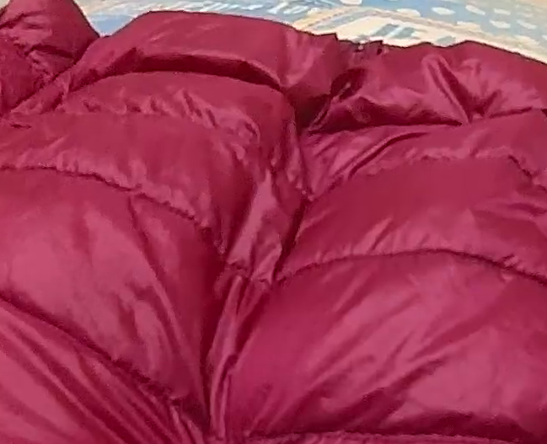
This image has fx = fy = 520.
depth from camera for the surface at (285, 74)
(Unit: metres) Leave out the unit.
0.197
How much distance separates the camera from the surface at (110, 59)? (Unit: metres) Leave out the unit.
0.224
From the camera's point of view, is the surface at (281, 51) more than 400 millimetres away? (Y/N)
N
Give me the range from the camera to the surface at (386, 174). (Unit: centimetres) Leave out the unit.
15.1
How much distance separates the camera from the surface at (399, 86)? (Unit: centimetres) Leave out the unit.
19.2
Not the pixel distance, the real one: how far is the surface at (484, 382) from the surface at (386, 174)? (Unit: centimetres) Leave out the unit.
7.5
